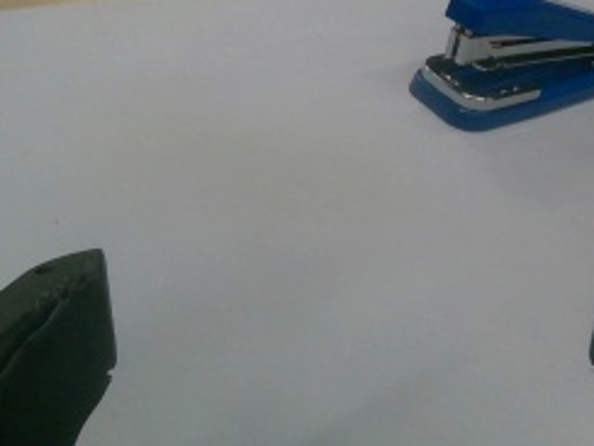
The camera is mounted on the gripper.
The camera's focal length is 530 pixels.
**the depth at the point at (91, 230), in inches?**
Approx. 8 inches

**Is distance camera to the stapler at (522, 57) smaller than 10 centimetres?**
No

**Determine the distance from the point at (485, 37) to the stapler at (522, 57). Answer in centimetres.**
Approx. 3 centimetres

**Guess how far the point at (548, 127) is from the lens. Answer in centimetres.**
Approx. 28 centimetres

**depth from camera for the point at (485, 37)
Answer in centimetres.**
Approx. 27 centimetres

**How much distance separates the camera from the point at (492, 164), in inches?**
Approx. 10 inches

